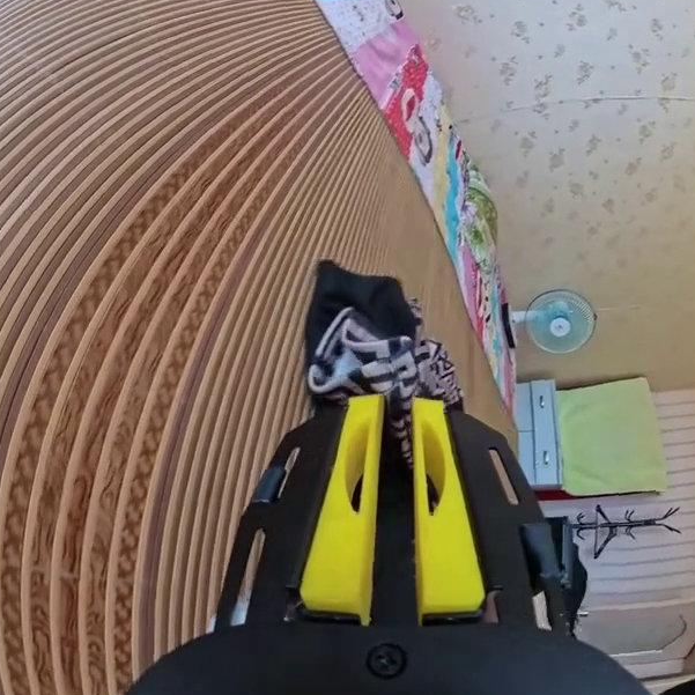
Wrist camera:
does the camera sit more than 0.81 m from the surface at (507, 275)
Yes.
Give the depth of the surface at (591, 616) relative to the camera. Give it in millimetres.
That's 1280 mm.
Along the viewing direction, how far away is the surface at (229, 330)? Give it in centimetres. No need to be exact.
The surface at (229, 330) sits about 21 cm away.
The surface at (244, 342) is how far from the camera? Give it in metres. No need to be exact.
The depth is 0.22 m.
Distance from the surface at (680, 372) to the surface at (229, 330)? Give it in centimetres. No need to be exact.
That's roughly 361 cm.
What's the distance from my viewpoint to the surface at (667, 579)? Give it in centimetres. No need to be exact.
Roughly 133 cm.
